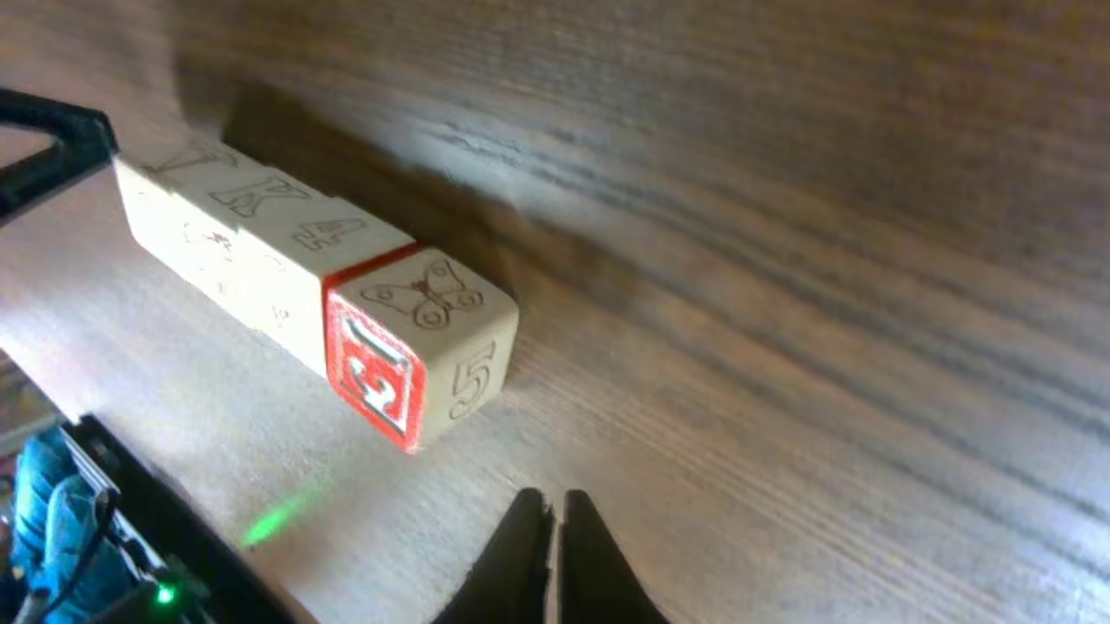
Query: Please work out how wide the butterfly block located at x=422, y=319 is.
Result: ~44 mm
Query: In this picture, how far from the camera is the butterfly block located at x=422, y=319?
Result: ~117 mm
